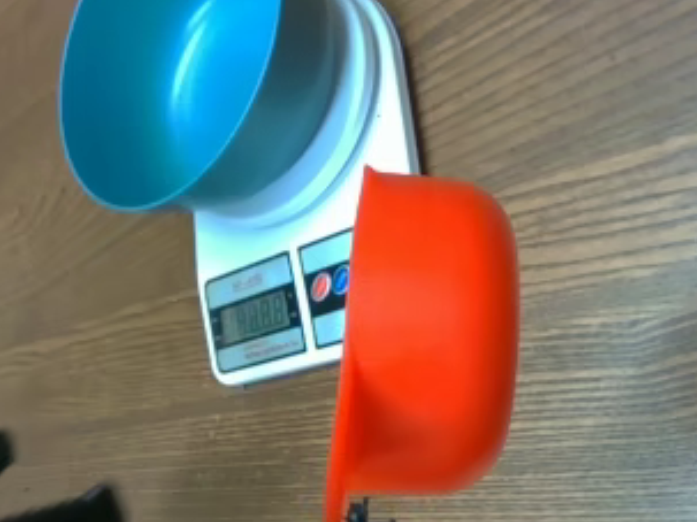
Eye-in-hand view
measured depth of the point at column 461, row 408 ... 4 inches
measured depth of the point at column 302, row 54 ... 13 inches
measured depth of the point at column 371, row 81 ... 15 inches
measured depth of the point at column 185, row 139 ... 17 inches
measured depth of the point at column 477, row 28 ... 15 inches
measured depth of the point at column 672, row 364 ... 12 inches
